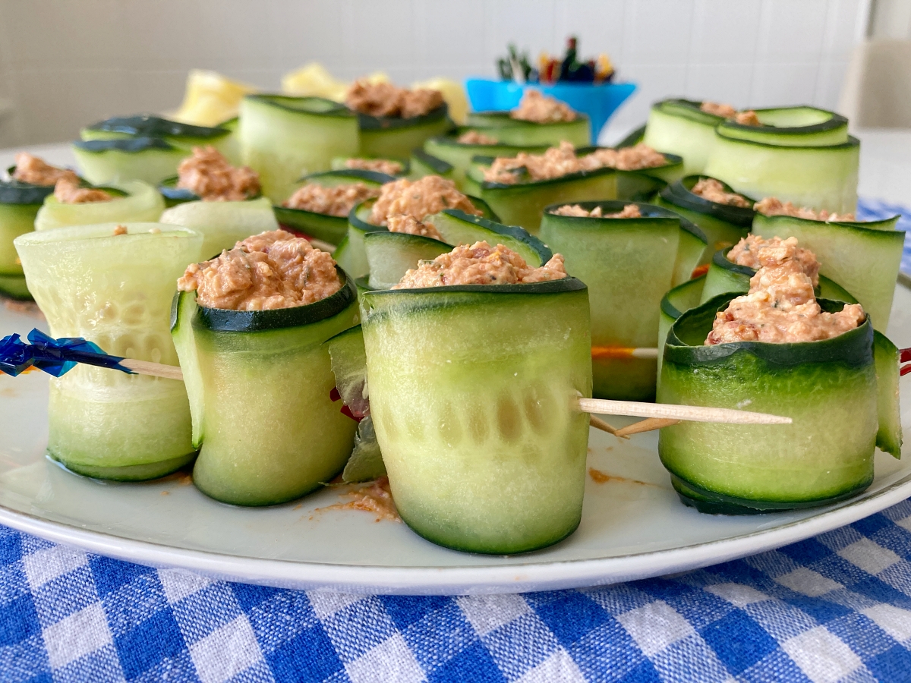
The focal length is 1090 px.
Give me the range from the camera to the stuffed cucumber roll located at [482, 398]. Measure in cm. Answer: It's roughly 17.2 cm from the lens.
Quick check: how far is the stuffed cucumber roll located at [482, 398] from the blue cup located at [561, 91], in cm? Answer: Estimated: 31.9 cm.
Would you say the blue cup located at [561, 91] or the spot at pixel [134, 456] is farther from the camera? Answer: My answer is the blue cup located at [561, 91].
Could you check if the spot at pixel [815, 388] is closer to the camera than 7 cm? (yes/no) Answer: no
